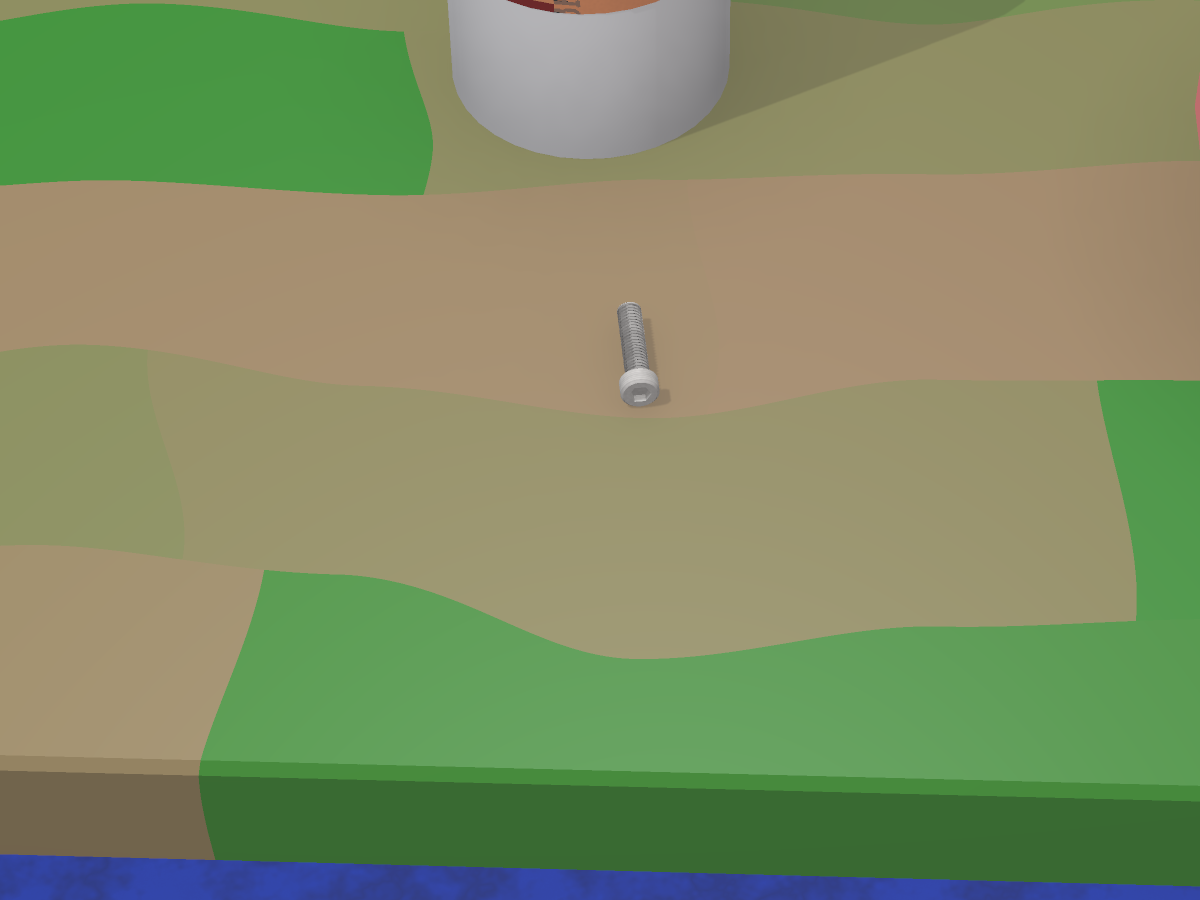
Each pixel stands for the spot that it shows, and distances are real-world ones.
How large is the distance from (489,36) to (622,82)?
2.9 cm

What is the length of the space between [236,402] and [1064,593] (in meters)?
0.17

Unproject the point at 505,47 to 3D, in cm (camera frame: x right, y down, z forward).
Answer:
(-1.9, -8.3, 73.2)

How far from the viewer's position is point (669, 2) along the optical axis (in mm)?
723

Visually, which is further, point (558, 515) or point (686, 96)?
point (686, 96)

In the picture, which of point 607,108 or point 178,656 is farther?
point 607,108

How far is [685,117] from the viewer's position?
750 mm

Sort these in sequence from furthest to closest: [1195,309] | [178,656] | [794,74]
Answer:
[794,74]
[1195,309]
[178,656]

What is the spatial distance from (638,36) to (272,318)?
94 mm

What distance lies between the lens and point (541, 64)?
2.398ft

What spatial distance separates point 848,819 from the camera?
0.64m

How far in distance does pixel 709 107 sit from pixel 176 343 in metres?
0.13

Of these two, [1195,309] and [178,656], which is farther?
[1195,309]

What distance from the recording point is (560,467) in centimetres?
69.0

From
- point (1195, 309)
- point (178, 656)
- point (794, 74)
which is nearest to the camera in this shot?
point (178, 656)

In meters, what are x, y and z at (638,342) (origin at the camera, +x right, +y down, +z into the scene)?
(0.008, -0.021, 0.704)

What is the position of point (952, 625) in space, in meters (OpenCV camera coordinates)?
(0.066, 0.033, 0.661)

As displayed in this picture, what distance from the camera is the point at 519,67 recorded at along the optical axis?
2.408 feet

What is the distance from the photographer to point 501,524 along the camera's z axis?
680 millimetres

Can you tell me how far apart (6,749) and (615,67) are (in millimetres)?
193

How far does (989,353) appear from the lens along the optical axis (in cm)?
70.8

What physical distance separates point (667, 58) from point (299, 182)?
0.268ft

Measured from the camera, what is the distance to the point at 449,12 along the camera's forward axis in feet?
2.46
